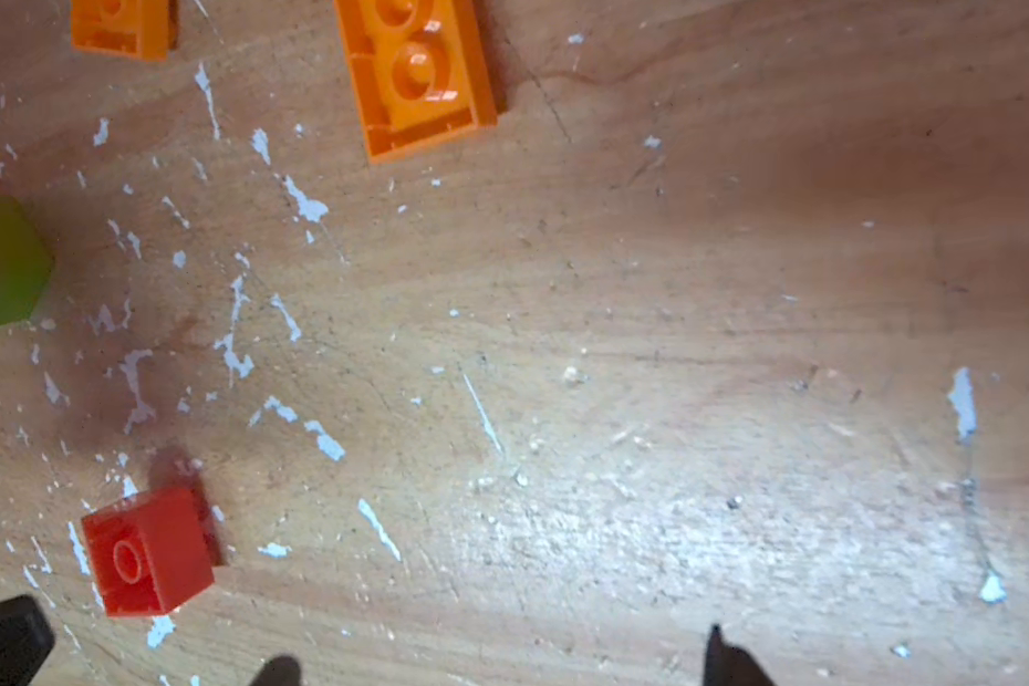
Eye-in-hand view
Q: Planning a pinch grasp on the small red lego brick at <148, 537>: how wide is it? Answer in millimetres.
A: About 38 millimetres
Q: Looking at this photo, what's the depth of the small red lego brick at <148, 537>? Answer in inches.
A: About 9.1 inches
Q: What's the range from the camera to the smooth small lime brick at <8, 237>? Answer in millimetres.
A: About 266 millimetres
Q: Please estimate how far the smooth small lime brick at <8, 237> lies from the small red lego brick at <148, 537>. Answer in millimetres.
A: About 117 millimetres
